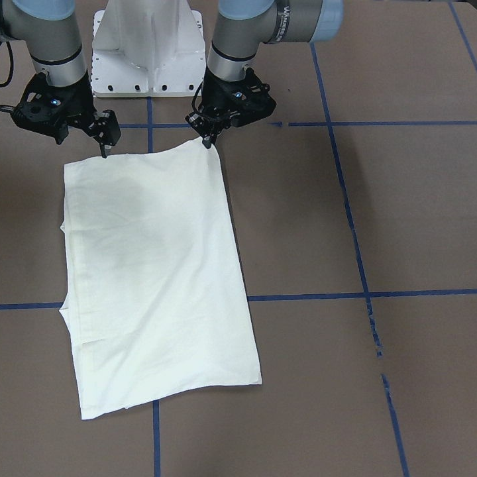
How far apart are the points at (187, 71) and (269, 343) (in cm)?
64.2
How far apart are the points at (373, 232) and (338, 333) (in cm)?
23.0
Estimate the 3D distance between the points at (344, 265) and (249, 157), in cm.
29.7
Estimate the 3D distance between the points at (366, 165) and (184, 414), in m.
0.639
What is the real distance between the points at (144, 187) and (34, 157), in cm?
24.8
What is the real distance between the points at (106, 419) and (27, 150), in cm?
56.7
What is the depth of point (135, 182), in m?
0.924
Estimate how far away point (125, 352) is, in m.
0.783
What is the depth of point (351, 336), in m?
0.821
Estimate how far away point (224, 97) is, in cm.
77.4
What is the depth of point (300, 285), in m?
0.859
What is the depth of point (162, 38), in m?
0.982
